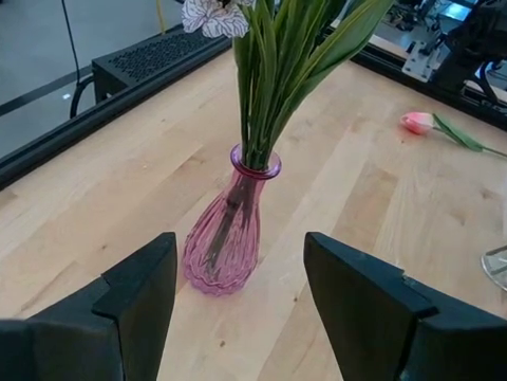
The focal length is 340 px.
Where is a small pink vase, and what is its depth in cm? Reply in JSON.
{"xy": [222, 241], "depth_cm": 28.4}
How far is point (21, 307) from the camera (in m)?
0.287
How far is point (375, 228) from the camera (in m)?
0.412
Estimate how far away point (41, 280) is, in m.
0.304
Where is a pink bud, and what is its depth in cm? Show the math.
Location: (416, 122)
Opposite edges: (400, 123), (433, 123)
Span in the image = 433 - 400 = 33 px
Physical span: about 5.8 cm
Depth = focal length * physical span / span in the image = 340 * 5.8 / 33 = 59.8 cm
